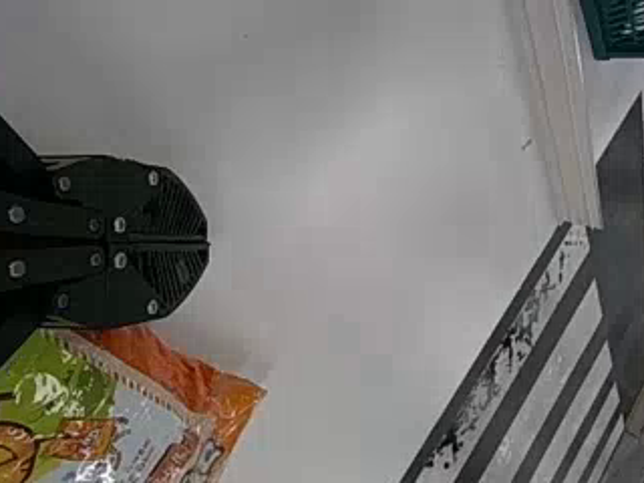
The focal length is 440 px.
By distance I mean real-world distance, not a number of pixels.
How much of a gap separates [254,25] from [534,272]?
2334 mm

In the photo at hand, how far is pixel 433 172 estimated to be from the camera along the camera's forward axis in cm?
32.7

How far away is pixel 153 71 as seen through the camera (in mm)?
192

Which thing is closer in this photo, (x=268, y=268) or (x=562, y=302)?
(x=268, y=268)

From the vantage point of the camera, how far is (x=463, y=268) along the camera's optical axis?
0.386m

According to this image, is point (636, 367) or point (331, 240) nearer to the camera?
point (331, 240)

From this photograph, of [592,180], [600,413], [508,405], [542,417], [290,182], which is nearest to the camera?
[290,182]

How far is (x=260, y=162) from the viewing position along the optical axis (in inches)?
9.31

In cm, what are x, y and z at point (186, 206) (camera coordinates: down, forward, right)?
(-1.6, 20.3, -6.2)

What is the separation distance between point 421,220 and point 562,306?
271.1 cm

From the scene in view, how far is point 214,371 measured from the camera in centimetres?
22.9

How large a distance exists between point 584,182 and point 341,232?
11.36 inches

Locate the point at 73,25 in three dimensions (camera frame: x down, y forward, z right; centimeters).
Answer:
(-8.3, 17.0, -9.5)

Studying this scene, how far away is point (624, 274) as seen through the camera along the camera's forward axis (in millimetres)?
3271

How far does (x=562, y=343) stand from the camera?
2.790 meters

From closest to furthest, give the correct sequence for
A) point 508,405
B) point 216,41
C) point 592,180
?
point 216,41 → point 592,180 → point 508,405

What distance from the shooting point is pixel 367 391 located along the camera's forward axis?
0.345 m

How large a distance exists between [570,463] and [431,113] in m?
4.568

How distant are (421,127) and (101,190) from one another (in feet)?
0.705

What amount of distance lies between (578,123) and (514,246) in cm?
12.9

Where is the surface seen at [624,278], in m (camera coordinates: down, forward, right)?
(0.293, 3.304, 2.380)

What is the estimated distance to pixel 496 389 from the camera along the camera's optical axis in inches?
91.36

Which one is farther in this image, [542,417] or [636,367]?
[636,367]
